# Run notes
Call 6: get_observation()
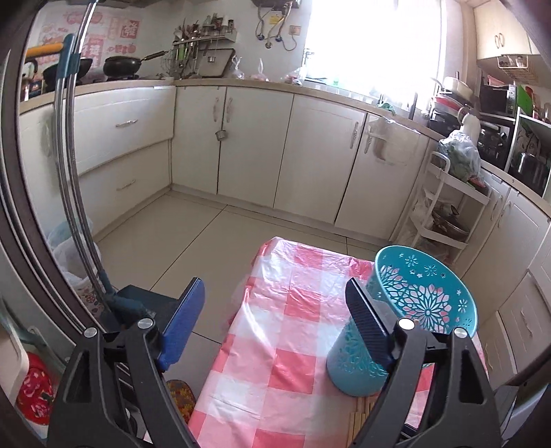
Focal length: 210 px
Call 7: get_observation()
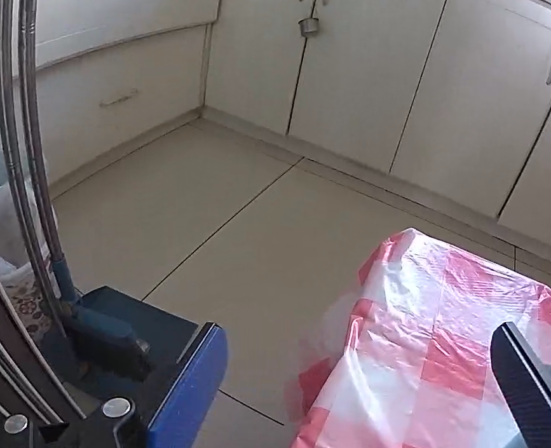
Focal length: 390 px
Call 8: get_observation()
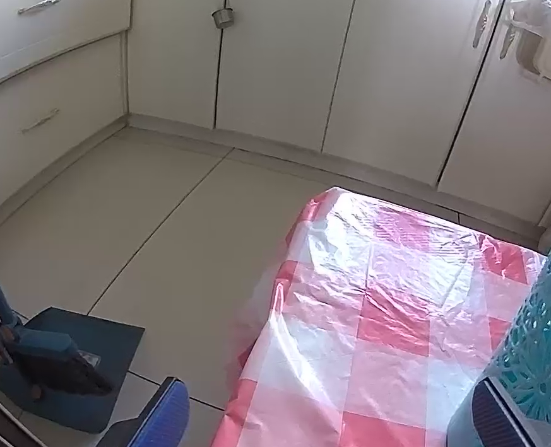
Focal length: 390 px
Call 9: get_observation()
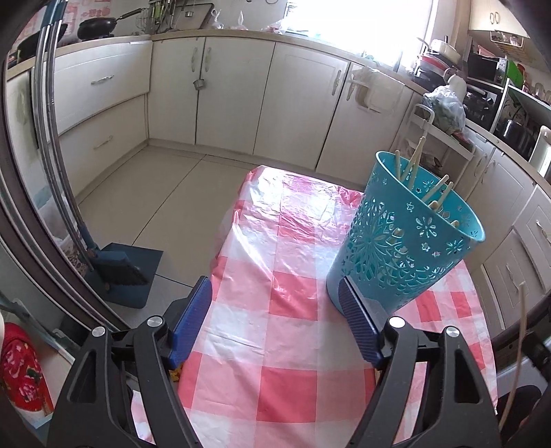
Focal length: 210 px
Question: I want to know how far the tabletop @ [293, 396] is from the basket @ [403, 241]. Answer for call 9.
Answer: About 161 mm

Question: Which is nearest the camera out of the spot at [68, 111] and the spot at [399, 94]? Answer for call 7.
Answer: The spot at [68, 111]

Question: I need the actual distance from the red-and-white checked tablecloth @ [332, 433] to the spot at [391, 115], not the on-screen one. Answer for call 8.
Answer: About 1003 mm

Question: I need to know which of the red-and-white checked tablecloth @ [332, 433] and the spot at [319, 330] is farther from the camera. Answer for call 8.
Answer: The spot at [319, 330]

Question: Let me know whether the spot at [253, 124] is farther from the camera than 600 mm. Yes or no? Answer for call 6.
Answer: Yes

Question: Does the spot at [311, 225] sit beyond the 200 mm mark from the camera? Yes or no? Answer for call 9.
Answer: Yes

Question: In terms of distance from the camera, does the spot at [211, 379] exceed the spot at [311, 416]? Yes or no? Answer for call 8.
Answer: Yes

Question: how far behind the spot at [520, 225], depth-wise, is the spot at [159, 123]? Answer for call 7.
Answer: About 248 mm

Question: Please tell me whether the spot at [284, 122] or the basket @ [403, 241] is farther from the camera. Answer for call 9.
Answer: The spot at [284, 122]

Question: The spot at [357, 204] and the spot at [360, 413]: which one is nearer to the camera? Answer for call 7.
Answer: The spot at [360, 413]

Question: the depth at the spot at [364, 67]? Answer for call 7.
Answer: About 1046 mm

